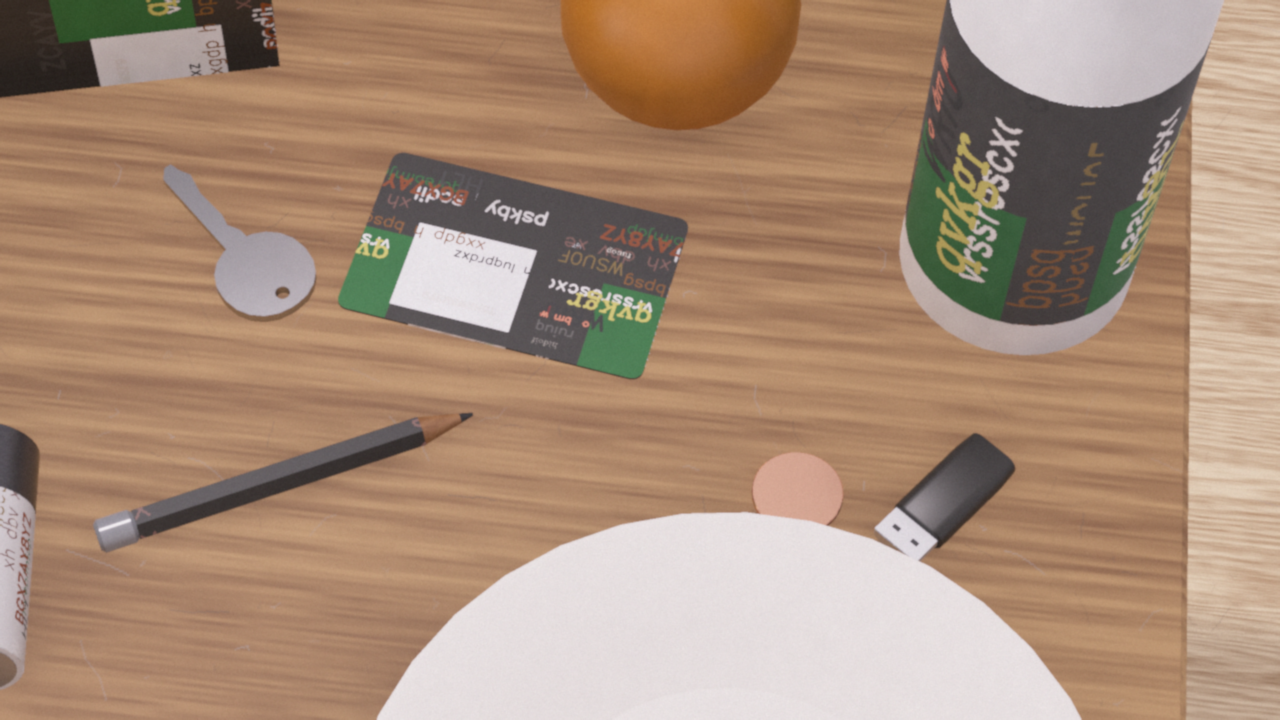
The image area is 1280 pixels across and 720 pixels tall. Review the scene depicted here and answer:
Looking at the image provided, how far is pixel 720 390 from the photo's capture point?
2.409 ft

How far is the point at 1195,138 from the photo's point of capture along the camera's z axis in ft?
5.853

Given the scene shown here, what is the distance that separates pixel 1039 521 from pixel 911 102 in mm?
138

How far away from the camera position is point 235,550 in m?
0.705

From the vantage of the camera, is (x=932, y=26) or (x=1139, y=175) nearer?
(x=1139, y=175)

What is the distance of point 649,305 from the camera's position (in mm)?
747

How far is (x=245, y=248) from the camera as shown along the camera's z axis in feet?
2.460

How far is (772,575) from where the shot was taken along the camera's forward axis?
687 millimetres

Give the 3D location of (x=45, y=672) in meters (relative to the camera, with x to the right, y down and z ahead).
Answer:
(-0.149, 0.078, 0.686)

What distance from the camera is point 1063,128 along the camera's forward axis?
655 millimetres

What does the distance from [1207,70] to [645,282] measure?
114.0 centimetres

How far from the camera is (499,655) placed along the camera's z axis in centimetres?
67.3

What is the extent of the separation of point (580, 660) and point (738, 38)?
173mm

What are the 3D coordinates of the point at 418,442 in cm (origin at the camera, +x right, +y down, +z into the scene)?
(-5.8, 2.2, 71.7)

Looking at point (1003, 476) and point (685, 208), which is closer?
point (1003, 476)

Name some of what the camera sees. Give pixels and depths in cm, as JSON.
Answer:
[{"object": "coin", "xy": [798, 488], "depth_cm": 71.7}, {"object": "key", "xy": [249, 260], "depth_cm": 74.8}]

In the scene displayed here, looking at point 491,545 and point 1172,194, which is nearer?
point 491,545

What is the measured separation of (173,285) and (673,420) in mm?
142
